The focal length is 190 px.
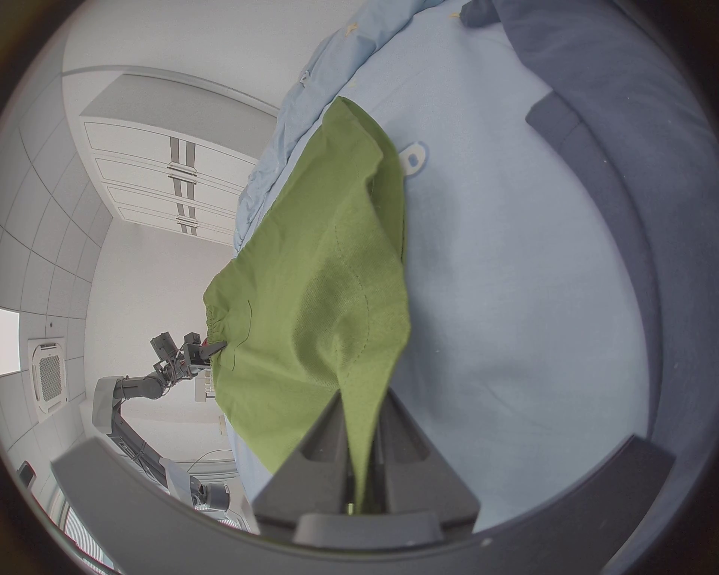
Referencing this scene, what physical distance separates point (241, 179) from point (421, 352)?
5.242ft

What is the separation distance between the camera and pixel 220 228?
1771mm

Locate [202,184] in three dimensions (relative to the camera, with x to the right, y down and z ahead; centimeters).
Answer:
(-119.9, -79.7, 113.1)

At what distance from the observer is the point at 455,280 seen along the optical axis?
0.073 m

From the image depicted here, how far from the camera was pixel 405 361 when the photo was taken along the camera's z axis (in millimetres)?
83

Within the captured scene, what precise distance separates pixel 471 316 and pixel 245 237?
1.027 metres

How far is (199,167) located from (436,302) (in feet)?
5.483

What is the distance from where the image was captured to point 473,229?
7.0cm

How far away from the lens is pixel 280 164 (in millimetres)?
440

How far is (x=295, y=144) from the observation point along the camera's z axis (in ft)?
1.283

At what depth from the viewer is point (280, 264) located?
0.650 ft

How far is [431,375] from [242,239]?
1.120 m

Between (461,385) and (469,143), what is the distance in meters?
0.108

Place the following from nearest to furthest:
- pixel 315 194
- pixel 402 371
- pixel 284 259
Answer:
pixel 402 371, pixel 315 194, pixel 284 259

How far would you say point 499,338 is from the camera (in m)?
0.056

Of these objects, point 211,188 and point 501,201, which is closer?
point 501,201

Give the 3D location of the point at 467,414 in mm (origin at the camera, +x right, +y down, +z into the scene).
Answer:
(40, 46, 58)

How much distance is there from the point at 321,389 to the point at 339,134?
0.173 meters

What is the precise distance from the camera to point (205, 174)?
1.041m

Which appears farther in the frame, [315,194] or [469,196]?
[315,194]

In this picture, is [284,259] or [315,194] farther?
[284,259]

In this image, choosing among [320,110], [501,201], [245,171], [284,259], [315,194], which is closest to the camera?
[501,201]

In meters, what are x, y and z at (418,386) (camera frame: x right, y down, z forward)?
(0.026, 0.042, 0.076)
